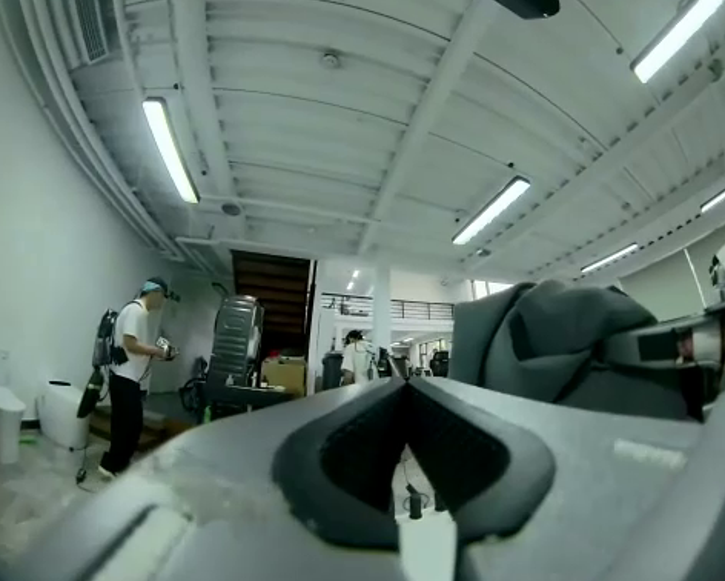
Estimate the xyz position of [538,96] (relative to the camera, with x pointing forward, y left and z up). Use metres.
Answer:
(1.024, -1.246, 1.406)

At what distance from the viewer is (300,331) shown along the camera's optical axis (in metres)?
4.152

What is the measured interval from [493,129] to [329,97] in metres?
1.325

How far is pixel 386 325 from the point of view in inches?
124.66

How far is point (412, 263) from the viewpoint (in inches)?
137.64

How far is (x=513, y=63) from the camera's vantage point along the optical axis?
0.871 m

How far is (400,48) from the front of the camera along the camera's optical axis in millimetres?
957

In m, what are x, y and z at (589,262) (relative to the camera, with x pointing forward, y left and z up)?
(2.865, -3.896, 0.377)

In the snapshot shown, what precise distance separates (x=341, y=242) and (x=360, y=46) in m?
2.456

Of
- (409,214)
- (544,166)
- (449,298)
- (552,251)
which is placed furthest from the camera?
(449,298)

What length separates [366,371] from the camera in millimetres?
2149

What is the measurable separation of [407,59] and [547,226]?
2824mm

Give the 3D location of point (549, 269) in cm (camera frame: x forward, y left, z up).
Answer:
(361.1, -359.3, 31.4)

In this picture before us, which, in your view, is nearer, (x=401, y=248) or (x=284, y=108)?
(x=284, y=108)

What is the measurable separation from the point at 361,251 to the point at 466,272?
6.233 feet

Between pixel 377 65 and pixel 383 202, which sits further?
pixel 383 202

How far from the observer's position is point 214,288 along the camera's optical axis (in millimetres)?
4347

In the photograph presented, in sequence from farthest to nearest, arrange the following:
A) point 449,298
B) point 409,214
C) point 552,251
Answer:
point 449,298 → point 552,251 → point 409,214

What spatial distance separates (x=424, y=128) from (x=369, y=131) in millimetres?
475

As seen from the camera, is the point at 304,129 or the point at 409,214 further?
the point at 409,214

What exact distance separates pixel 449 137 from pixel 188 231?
358.1cm

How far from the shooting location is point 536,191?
1959 millimetres

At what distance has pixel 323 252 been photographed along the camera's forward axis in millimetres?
3191
